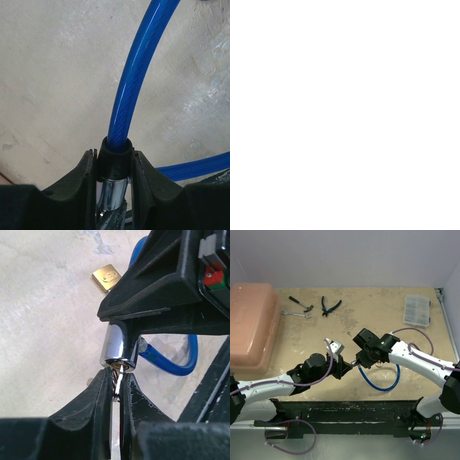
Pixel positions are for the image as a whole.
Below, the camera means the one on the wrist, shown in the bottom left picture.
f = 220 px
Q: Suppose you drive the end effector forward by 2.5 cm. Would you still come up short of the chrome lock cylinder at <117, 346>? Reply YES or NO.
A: NO
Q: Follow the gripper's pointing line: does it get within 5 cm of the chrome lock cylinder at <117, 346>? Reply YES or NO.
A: YES
